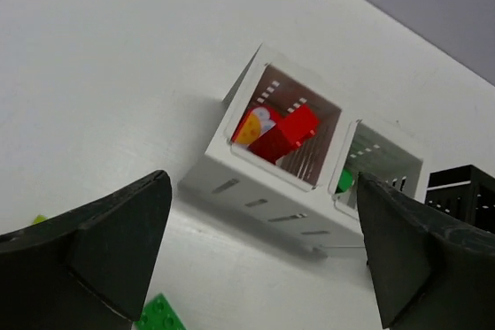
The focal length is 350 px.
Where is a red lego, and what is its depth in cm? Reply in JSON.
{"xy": [292, 130], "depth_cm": 25.4}
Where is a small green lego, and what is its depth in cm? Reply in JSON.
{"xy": [160, 327], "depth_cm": 30.6}
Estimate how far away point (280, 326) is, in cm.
35.4
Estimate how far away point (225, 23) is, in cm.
42.3
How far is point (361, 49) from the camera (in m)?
0.50
